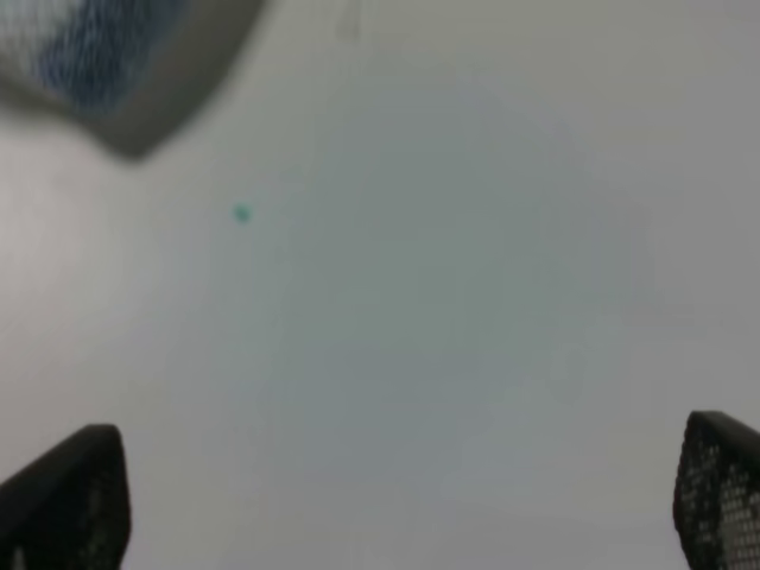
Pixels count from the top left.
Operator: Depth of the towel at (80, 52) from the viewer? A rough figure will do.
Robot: It's 30 centimetres away.
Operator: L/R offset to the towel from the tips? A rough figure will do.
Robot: Around 13 centimetres left.
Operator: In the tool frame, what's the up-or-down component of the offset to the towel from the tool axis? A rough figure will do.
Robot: Around 5 centimetres up, I think.
